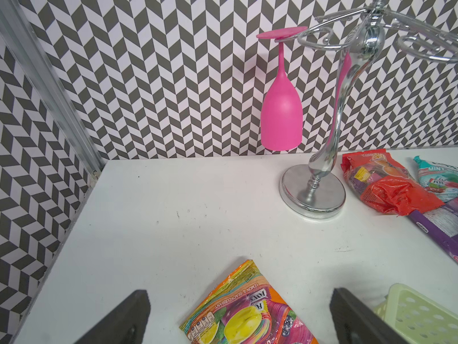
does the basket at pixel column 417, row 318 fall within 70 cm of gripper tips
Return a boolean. True
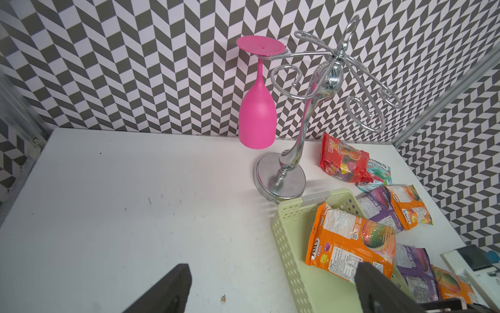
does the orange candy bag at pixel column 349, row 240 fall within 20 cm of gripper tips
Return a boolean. False
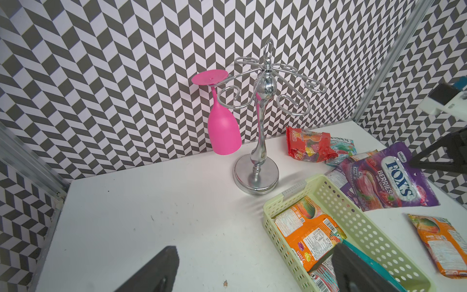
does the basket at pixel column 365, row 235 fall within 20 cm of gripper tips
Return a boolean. False
